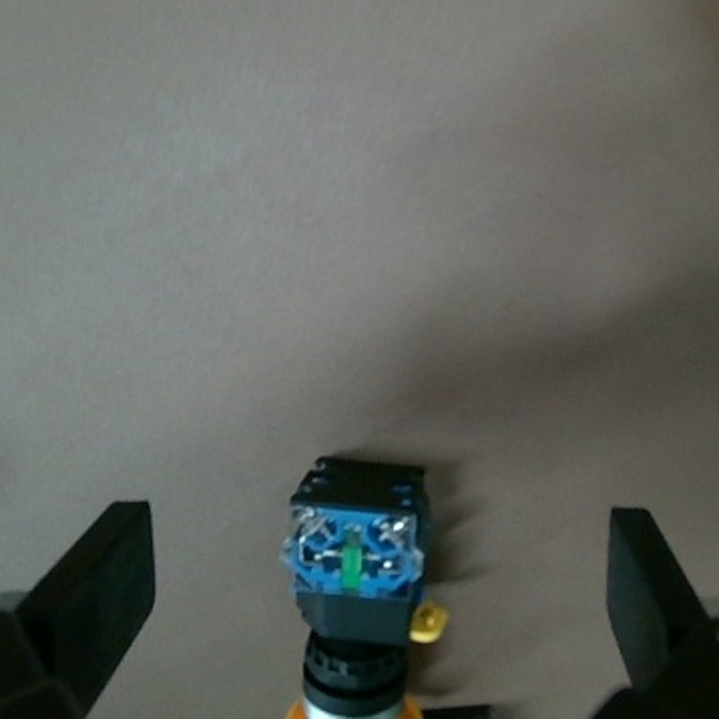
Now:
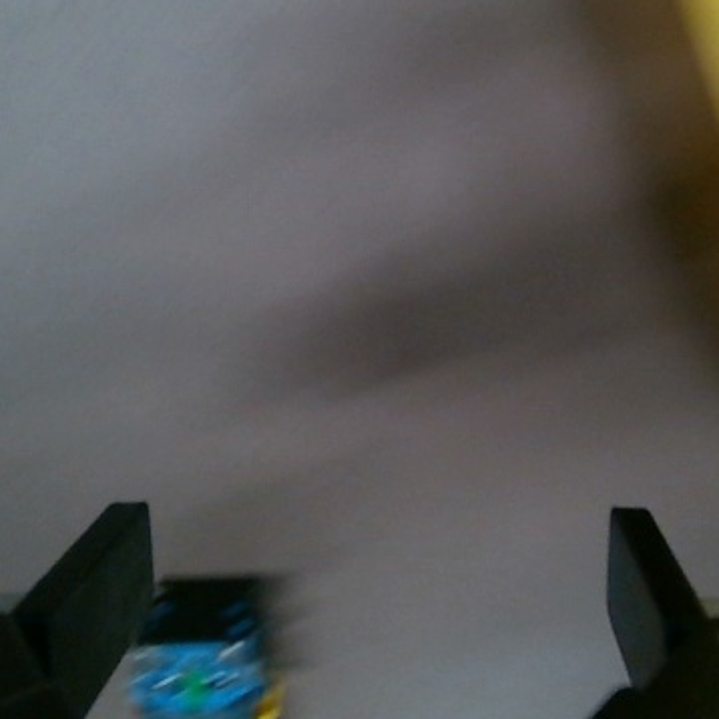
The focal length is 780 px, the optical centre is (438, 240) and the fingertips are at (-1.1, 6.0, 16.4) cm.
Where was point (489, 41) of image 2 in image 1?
[648, 115]
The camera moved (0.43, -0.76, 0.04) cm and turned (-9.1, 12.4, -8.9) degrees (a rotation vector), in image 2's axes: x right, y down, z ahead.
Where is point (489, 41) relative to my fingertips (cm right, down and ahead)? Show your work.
Same point in image 1: (648, 115)
Lens distortion: small
Corrected for the turn = (648, 115) rotated by (9.1, -12.4, 8.9) degrees = (505, 12)
Disparity in y = 12 - 41 = -29 px
Pixels from centre = 12 - 240 = -228 px
Depth = (focal length * move down - pixels from centre * move ahead) / disparity = (780 * (-0.76) - (-228) * 0.04) / (-29) = (-592.8 - (-9.12)) / (-29) = -583.68 / (-29) = 20.1 cm
Right of the camera = (x - centre x) * depth / focal length = (489 - 438) * 20.1 / 780 = 1.3 cm
Down from the camera = (y - centre y) * depth / focal length = (41 - 240) * 20.1 / 780 = -5.1 cm
From the fingertips = (right, down, depth) - fingertips = (1.3, -5.1, 20.1) - (-1.1, 6.0, 16.4) = (2.4, -11.1, 3.7) cm
Between the fingers? no
